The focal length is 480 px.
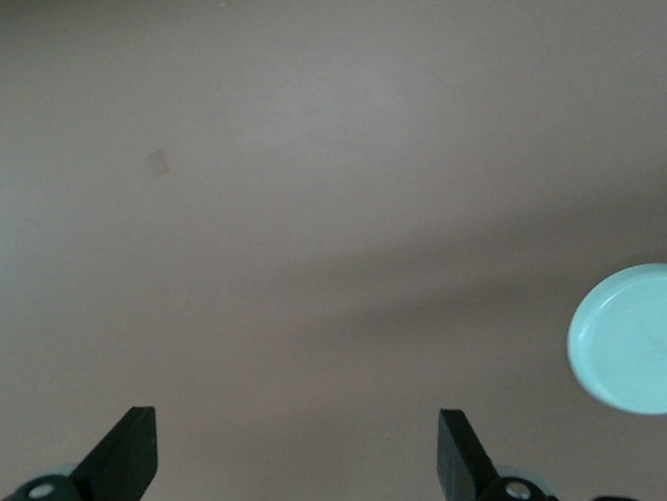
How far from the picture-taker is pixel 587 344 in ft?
1.82

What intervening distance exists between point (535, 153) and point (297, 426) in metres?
0.44

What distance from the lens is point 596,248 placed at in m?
0.55

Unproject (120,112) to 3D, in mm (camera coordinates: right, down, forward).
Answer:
(-258, -166, 568)

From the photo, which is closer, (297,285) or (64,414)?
(297,285)

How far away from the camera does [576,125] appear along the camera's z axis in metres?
0.52

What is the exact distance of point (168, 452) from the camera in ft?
2.12

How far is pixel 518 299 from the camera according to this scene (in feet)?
1.85

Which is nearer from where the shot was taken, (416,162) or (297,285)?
(416,162)

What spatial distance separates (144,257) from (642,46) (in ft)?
2.03

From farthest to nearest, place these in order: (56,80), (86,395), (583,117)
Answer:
(86,395)
(56,80)
(583,117)

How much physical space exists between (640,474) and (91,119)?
798 millimetres

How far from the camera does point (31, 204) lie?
1.967 ft

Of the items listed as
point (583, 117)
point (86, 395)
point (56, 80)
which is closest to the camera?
point (583, 117)

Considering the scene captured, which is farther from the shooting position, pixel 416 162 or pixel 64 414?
pixel 64 414

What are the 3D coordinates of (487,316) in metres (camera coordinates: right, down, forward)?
(0.183, 0.078, 0.572)

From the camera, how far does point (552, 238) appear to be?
548mm

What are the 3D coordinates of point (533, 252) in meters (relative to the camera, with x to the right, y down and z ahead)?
(0.231, 0.002, 0.553)

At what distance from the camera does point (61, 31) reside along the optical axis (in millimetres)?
557

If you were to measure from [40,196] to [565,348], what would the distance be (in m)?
0.67

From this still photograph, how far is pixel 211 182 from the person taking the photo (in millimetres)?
573

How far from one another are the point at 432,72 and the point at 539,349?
34.8cm

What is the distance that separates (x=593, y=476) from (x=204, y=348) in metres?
0.51
